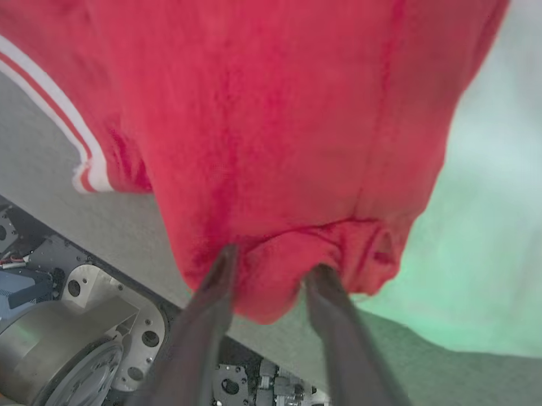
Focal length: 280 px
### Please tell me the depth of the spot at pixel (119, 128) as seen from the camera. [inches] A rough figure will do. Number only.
5

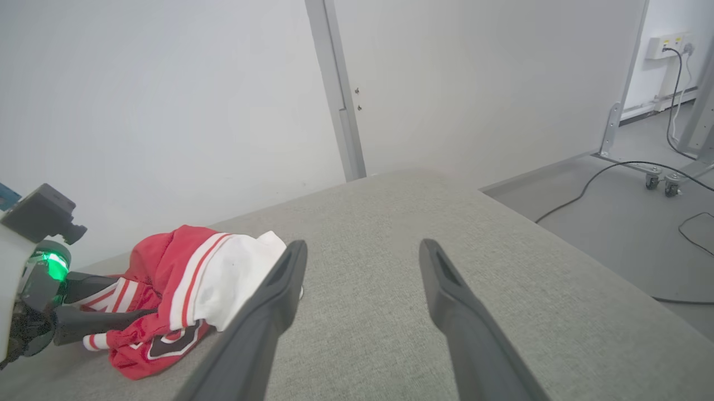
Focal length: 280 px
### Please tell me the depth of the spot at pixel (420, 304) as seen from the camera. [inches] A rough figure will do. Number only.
10

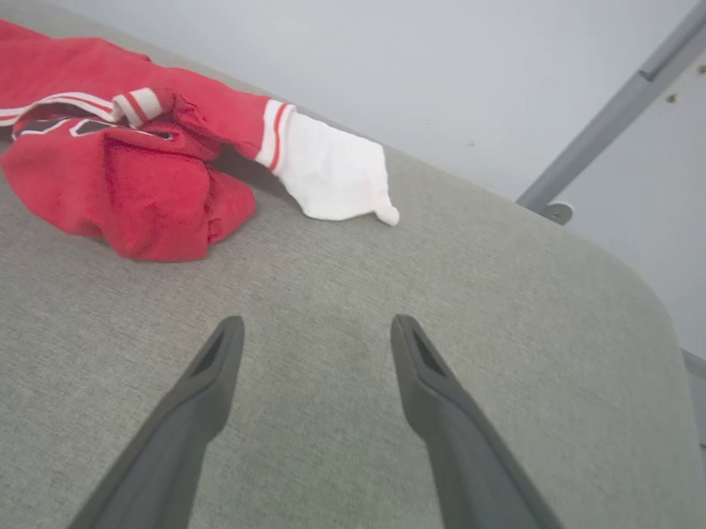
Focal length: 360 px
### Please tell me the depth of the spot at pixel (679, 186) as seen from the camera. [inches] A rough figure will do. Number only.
21

